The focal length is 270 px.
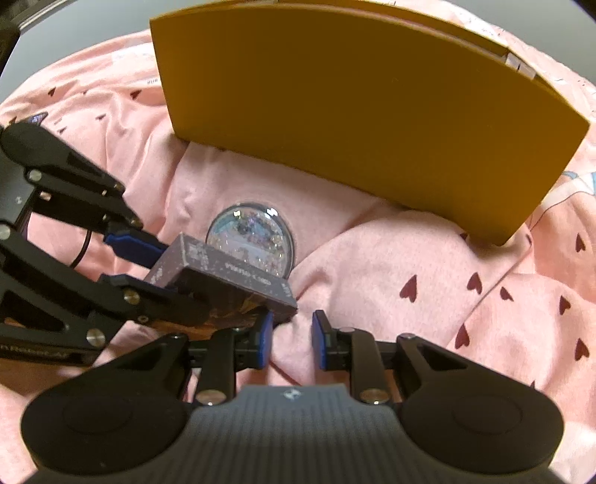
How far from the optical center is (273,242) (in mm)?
185

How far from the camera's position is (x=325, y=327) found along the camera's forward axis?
116mm

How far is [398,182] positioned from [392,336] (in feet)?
0.32

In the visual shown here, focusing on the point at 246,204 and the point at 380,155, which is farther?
the point at 246,204

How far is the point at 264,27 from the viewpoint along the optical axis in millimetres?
116

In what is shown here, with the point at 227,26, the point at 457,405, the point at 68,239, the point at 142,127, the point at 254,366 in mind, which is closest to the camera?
the point at 457,405

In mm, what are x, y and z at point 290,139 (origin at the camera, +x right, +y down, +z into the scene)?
(-2, -75, 178)

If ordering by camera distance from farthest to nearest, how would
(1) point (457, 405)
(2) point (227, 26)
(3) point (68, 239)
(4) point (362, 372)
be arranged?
1. (3) point (68, 239)
2. (2) point (227, 26)
3. (4) point (362, 372)
4. (1) point (457, 405)

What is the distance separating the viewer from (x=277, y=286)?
15.8cm

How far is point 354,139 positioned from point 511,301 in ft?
0.45

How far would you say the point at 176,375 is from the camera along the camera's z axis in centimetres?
6.9

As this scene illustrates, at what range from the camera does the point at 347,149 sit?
6.48 inches

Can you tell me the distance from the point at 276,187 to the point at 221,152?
0.196 ft

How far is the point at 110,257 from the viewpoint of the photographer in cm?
18.9

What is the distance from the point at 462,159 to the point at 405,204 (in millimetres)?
55

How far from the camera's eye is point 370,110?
13.6cm

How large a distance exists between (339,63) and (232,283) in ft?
0.41

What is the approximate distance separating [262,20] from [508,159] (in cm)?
15.4

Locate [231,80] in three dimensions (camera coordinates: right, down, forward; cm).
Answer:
(-4.0, -11.0, 15.4)

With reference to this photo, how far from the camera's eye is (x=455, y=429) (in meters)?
0.04

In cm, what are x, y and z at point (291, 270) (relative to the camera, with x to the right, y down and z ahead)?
(-0.1, 1.3, 18.2)

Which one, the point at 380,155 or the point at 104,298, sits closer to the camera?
the point at 104,298

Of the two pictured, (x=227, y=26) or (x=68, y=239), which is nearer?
(x=227, y=26)
